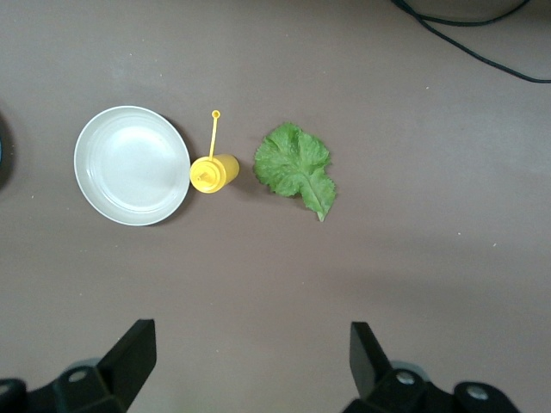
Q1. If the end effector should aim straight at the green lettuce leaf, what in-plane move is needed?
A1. right: 3.7 cm and up: 9.5 cm

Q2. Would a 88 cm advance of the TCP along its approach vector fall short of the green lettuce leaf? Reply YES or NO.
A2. NO

